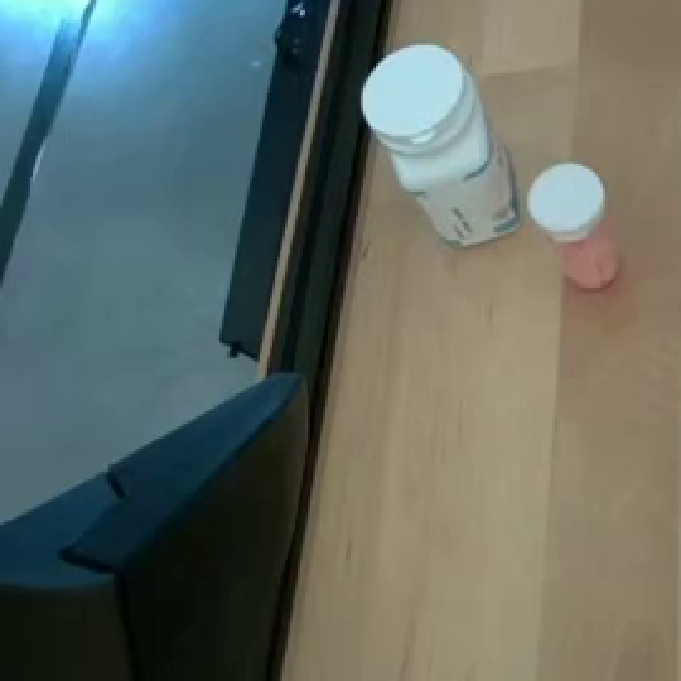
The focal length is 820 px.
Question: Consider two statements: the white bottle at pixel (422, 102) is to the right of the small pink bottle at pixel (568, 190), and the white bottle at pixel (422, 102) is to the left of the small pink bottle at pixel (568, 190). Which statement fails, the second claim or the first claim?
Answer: the first claim

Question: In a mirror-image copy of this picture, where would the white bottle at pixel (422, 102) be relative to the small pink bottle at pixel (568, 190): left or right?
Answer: right

